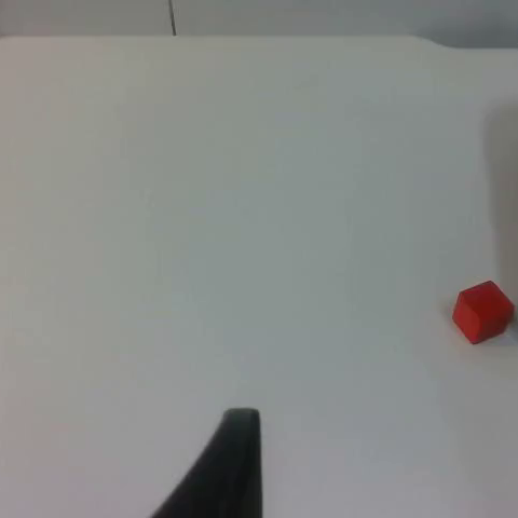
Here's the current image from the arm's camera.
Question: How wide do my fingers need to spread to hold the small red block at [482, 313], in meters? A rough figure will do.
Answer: Just about 0.04 meters.

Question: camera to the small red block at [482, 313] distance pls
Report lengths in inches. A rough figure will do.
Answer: I'd estimate 18 inches.

